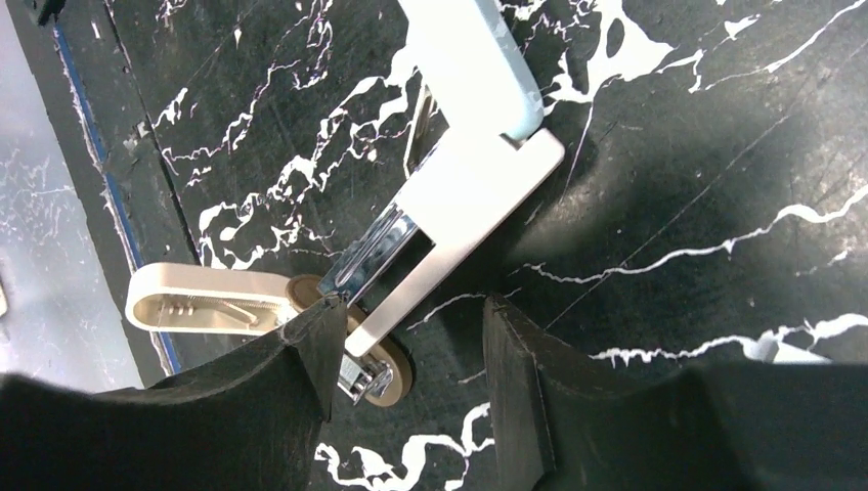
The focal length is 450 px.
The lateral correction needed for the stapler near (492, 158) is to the right.
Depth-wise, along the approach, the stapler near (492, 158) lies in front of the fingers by 14 millimeters.
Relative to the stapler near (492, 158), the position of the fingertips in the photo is lower.
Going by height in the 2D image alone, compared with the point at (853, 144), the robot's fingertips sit lower.
